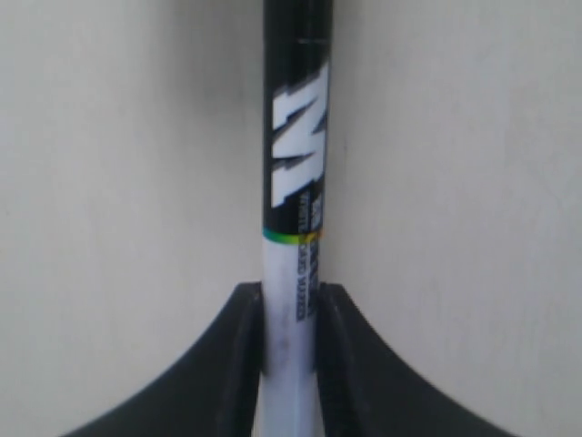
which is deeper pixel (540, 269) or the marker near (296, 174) Pixel (540, 269) sits farther back.
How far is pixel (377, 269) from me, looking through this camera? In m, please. It's roughly 0.132 meters from the lens.
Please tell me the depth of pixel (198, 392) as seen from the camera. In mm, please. The depth is 69 millimeters.
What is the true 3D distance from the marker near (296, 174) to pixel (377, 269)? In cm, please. Roughly 5.5 centimeters in a straight line.
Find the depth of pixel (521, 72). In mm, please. Its depth is about 111 millimeters.
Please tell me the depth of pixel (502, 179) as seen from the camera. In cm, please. Depth: 11.7 centimeters.
